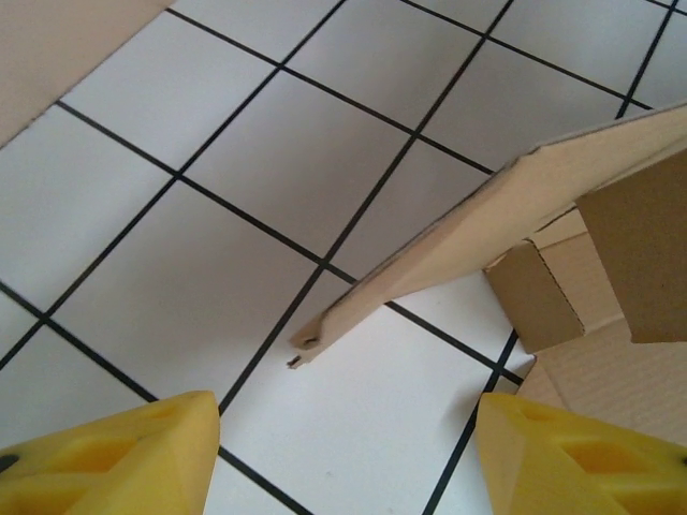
nearer to end effector the cardboard at column 54, row 42 vs the box at column 583, row 263: The box
